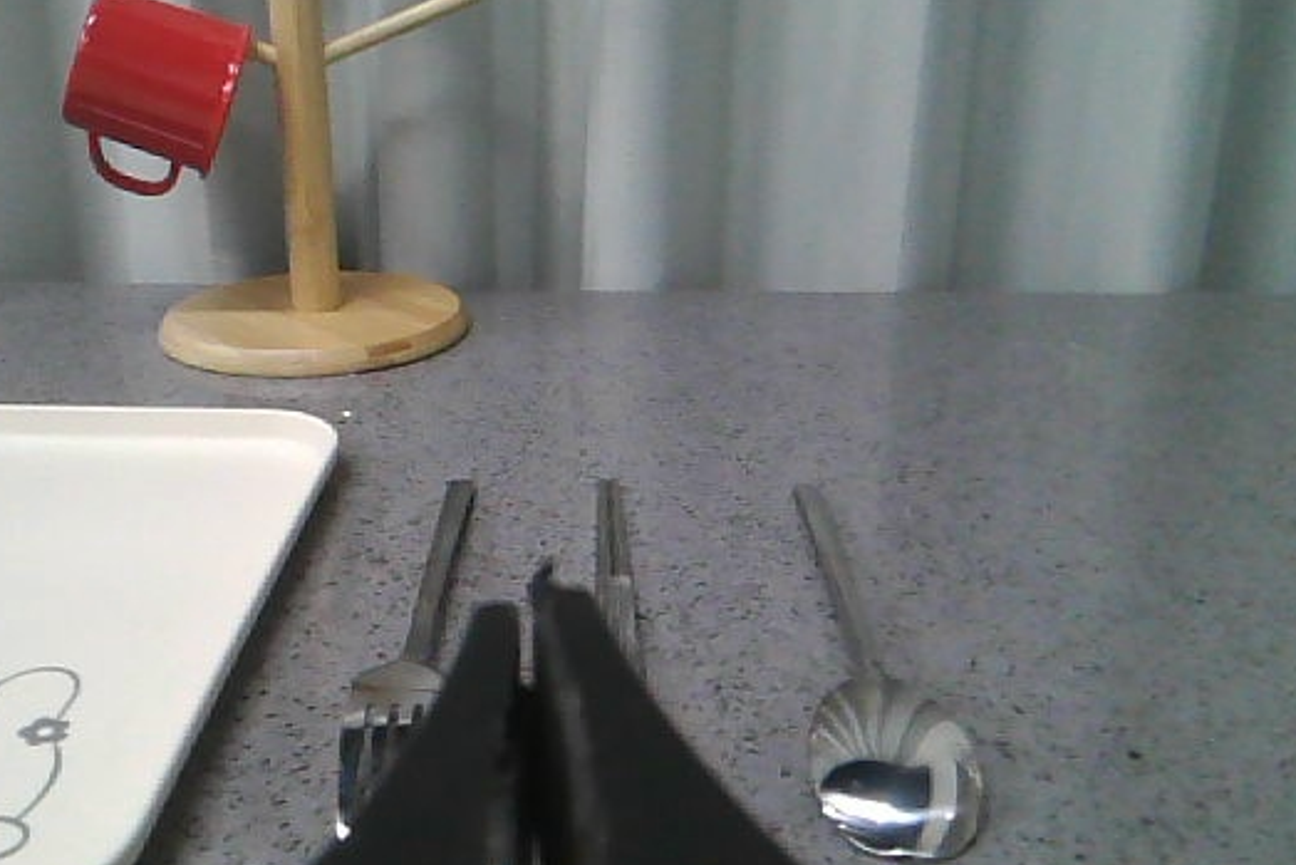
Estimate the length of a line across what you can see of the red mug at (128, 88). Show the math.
Real span ≈ 6.9 cm
Edge pixels: (69, 70), (227, 120)
Apparent span = sqrt((227 - 69)^2 + (120 - 70)^2) = 166 px
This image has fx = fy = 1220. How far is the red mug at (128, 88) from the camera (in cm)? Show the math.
Distance = focal length * real span / apparent span = 1220 * 6.9 / 166 = 50.7 cm
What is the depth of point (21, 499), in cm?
42.2
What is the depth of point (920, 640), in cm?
33.7
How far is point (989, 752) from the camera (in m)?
0.292
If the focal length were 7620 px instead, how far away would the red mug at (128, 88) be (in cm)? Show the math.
Distance = focal length * real span / apparent span = 7620 * 6.9 / 166 = 316.7 cm
